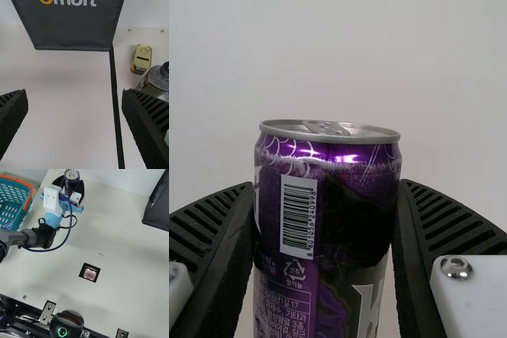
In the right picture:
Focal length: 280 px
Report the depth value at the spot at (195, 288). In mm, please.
~70mm
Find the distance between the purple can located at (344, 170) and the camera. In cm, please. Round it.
~9cm
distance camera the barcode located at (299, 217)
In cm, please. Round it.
~9cm
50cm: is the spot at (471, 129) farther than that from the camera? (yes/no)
No
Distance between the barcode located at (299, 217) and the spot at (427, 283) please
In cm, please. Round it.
~4cm
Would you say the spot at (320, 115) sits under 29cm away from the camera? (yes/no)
Yes
